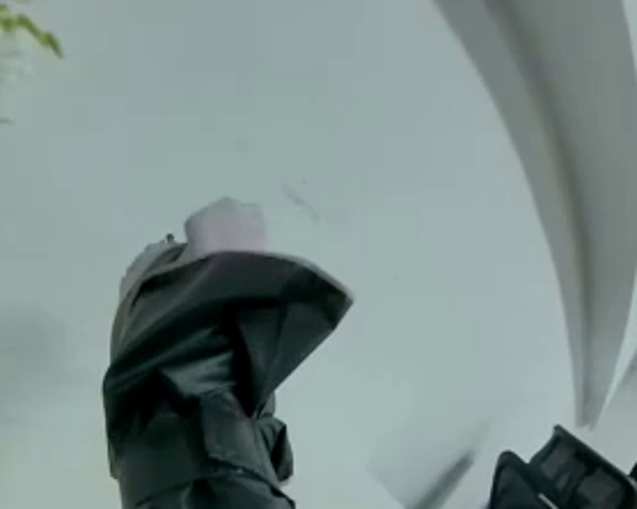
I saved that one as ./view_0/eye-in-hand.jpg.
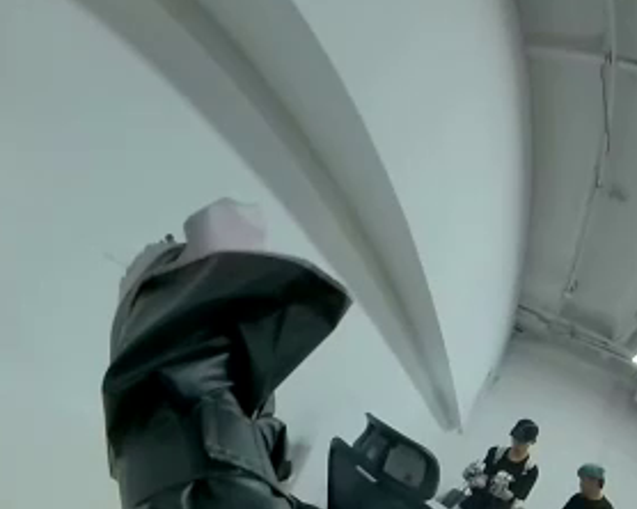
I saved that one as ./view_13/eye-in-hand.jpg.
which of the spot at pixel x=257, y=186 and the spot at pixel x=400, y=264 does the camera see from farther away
the spot at pixel x=400, y=264
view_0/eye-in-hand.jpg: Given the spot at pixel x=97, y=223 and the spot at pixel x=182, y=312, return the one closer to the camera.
the spot at pixel x=182, y=312
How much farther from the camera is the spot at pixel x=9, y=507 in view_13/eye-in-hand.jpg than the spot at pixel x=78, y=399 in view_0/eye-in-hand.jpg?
10.9 centimetres
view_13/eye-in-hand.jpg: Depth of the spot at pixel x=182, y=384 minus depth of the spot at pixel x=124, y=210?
-40.3 centimetres
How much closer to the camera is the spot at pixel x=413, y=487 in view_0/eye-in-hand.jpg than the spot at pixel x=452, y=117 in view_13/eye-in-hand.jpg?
29.4 centimetres
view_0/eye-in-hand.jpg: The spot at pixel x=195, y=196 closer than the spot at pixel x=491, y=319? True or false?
true
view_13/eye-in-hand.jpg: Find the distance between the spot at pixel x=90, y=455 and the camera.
46.8 centimetres
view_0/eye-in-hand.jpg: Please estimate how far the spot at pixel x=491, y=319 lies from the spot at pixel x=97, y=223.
68.1 centimetres
